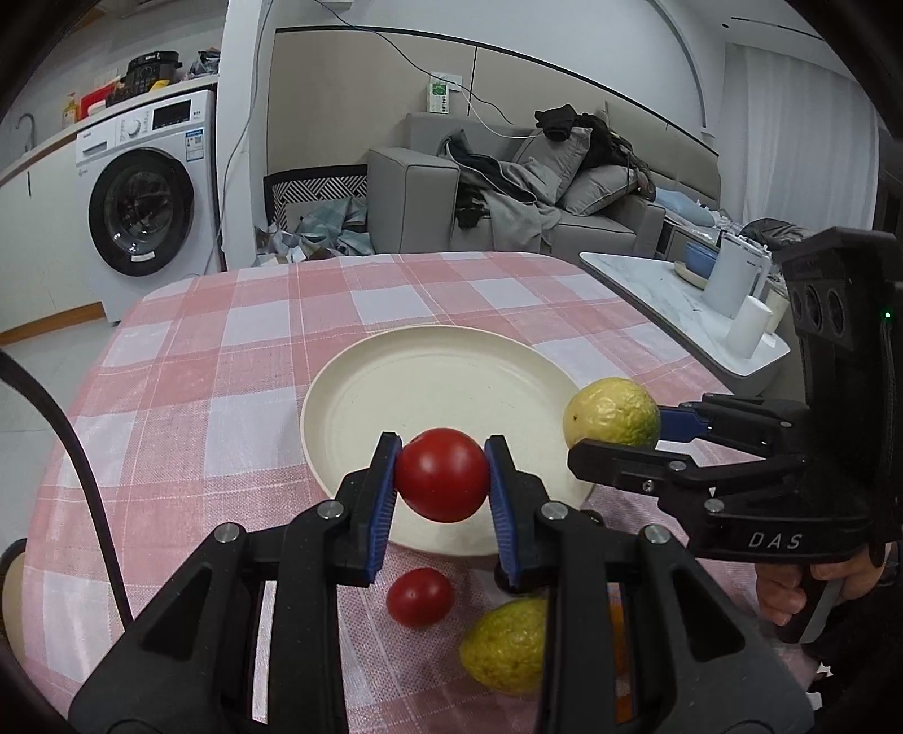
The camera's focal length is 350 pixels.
hey, quick one: if someone slid the red cherry tomato at pixel [443, 467] over to the round cream plate at pixel [409, 380], would it be getting closer to the camera or farther from it?
a) farther
b) closer

a) farther

Would the robot find the red cherry tomato at pixel [443, 467] too wide for its fingers, which open to 0.06 m?
a) No
b) Yes

a) No

